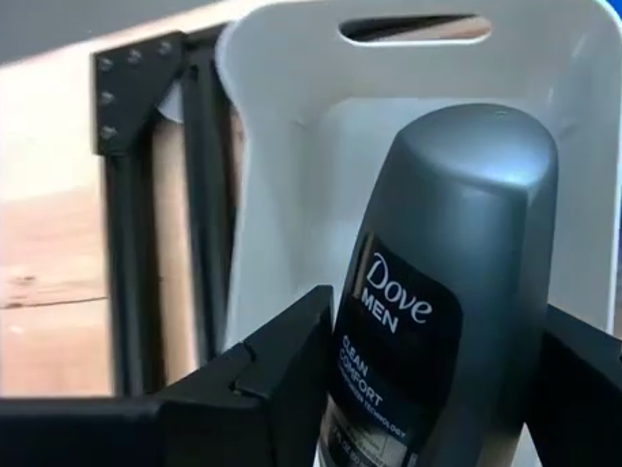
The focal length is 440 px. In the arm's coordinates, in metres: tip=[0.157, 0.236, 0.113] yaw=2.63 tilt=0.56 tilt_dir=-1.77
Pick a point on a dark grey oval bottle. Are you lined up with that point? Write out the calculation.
Dark grey oval bottle: at (451, 289)
Going straight down, the gripper lands at: (418, 314)
Offset right in the picture ≈ 0.010 m
Offset up in the picture ≈ 0.003 m
Picture right, in the arm's axes = (cos(yaw), sin(yaw)) = (cos(2.63), sin(2.63)) = (-0.872, 0.490)
Picture up, in the arm's axes = (-sin(yaw), cos(yaw)) = (-0.490, -0.872)
Move = offset right × picture right + offset up × picture up = 0.010 × (-0.872, 0.490) + 0.003 × (-0.490, -0.872) = (-0.010, 0.002) m
New position = tip + move = (0.157, 0.236) + (-0.010, 0.002) = (0.147, 0.238) m
Length of the move = √((-0.010)² + 0.002²) = 0.010 m
Lined up (within 0.02 m)? 0.010 < 0.02, so yes
